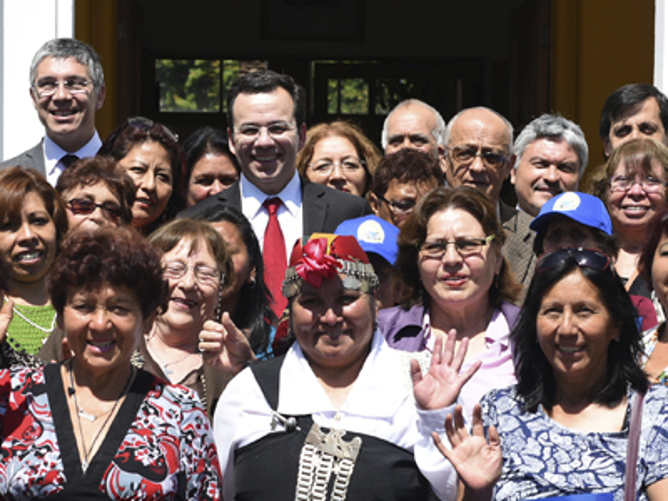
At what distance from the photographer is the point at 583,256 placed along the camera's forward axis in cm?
396

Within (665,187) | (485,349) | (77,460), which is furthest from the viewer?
(665,187)

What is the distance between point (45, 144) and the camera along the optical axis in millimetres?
6097

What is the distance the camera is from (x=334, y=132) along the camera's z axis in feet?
21.9

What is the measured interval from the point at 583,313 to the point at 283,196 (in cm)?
224

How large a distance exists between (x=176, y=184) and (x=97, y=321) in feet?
8.22

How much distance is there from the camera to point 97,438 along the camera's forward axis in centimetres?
348

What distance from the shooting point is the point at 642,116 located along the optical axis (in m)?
6.24

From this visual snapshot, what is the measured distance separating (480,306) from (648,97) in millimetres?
2200

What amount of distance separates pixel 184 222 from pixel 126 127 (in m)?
1.48

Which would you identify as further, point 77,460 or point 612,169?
point 612,169

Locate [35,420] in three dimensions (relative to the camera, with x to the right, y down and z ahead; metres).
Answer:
(-0.84, 0.48, 3.48)

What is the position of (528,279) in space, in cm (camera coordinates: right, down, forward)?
(84, 13, 543)

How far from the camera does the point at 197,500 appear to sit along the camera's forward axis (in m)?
3.48

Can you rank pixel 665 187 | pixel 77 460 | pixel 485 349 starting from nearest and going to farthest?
pixel 77 460, pixel 485 349, pixel 665 187

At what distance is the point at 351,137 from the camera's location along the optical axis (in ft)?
21.9

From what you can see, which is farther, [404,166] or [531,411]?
[404,166]

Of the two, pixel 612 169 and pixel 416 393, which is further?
pixel 612 169

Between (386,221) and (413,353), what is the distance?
1434 millimetres

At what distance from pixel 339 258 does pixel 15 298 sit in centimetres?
149

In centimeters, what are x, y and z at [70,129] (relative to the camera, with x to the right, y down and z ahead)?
(-127, -59, 598)

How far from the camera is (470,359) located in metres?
4.44

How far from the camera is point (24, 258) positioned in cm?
481
